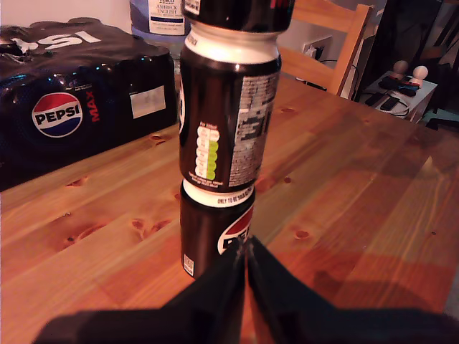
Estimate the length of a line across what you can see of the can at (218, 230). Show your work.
Actual size ≈ 5.9 cm
Edge pixels: (181, 228), (247, 233)
Apparent size = √((247 − 181)² + (233 − 228)²) = 66 px
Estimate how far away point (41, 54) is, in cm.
43.7
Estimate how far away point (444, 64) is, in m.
2.530
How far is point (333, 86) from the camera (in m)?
0.807
